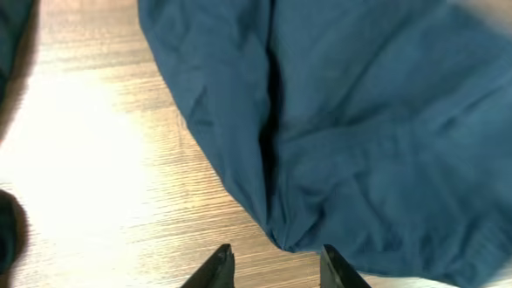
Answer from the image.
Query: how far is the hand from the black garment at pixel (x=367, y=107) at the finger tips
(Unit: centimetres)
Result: 21.5
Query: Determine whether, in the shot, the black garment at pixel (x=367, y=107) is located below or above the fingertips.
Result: above
